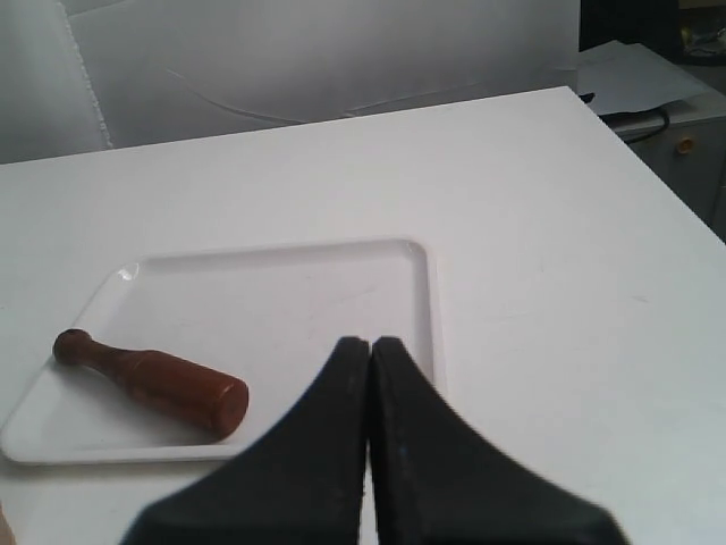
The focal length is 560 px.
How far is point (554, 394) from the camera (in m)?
0.31
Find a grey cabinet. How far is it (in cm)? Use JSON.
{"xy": [691, 147], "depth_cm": 70.8}
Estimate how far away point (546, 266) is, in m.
0.40
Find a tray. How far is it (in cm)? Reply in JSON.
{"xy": [283, 295], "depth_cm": 40.8}
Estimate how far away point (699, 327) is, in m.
0.33
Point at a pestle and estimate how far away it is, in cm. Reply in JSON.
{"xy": [153, 380], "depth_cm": 31.0}
